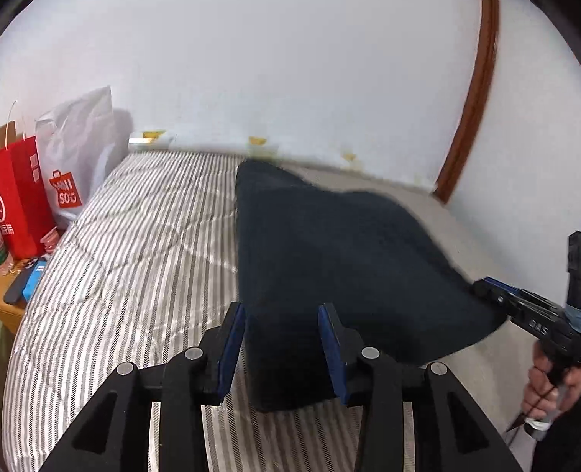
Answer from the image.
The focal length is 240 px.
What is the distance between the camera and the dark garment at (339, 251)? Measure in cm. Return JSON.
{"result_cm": 20.2}
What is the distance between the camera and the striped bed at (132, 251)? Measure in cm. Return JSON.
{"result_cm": 21.8}
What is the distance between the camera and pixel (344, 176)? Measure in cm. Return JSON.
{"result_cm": 57.0}
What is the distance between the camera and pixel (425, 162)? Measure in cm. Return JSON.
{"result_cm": 69.8}
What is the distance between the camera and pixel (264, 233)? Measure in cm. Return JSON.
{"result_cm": 21.1}
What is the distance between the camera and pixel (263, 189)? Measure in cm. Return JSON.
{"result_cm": 27.1}
